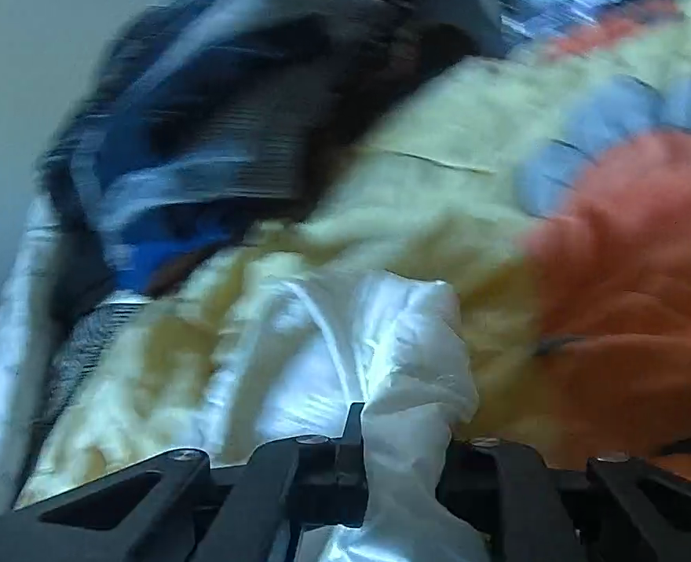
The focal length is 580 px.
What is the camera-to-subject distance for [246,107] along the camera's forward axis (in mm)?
349

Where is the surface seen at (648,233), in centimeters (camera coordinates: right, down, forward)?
(9.9, -1.6, 17.3)

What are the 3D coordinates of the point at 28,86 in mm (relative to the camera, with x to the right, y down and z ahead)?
(-965, -576, 1514)

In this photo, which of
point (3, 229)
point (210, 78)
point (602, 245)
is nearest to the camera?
point (602, 245)

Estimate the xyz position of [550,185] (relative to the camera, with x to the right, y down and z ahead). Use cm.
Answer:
(8.1, -3.8, 22.0)

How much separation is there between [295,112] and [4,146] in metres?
1.61

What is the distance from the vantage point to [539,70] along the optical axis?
0.886ft

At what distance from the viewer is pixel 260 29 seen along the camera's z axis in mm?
362

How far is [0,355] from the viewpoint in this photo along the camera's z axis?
2.515ft

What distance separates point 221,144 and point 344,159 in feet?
0.25

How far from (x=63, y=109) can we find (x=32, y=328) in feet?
3.81

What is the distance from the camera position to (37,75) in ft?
4.96

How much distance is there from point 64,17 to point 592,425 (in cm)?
179.6

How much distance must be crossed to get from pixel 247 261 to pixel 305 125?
0.09 m

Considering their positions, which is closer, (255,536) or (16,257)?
(255,536)

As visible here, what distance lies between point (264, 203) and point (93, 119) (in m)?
0.42

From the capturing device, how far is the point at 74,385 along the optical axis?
0.65 metres

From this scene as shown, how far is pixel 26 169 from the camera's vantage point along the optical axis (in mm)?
1610

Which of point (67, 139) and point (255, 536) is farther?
point (67, 139)

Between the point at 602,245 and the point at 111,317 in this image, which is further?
the point at 111,317

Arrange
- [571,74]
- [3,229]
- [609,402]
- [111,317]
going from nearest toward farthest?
[609,402] → [571,74] → [111,317] → [3,229]

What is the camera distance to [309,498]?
0.302 feet

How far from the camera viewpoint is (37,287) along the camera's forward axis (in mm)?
704
